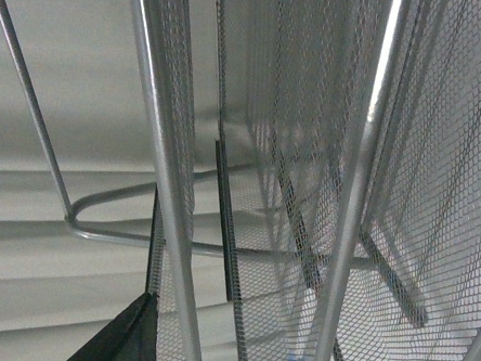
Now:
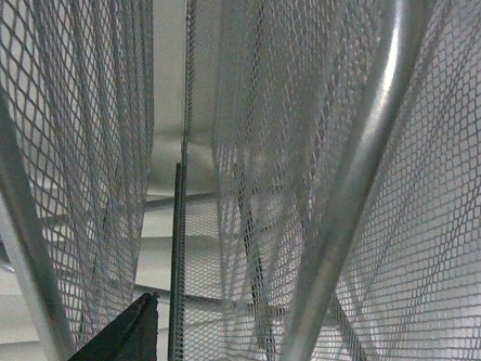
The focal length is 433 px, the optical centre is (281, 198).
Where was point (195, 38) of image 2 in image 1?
[226, 20]
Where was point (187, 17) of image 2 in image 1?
[217, 2]
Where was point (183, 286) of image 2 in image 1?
[234, 240]
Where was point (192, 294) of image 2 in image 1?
[242, 246]
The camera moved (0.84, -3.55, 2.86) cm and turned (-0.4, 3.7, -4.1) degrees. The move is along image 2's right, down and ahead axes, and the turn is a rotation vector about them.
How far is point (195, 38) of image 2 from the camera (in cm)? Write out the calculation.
Same point in image 1: (226, 20)
Lens distortion: small
Corrected for the turn = (226, 20) rotated by (0.4, -3.7, 4.1) degrees = (210, 10)
Parallax in y = 10 - 38 = -28 px
Pixels from centre = 10 - 198 = -188 px
Depth = (focal length × move down - pixels from centre × move ahead) / parallax = (433 × (-3.55) - (-188) × 2.86) / (-28) = (-1537.15 - (-537.68)) / (-28) = -999.47 / (-28) = 35.7 cm
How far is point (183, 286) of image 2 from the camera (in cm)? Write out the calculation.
Same point in image 1: (234, 240)
Lens distortion: small
Corrected for the turn = (234, 240) rotated by (0.4, -3.7, 4.1) degrees = (203, 233)
Parallax in y = 233 - 286 = -53 px
Pixels from centre = 233 - 198 = 35 px
Depth = (focal length × move down - pixels from centre × move ahead) / parallax = (433 × (-3.55) - 35 × 2.86) / (-53) = (-1537.15 - 100.1) / (-53) = -1637.25 / (-53) = 30.9 cm
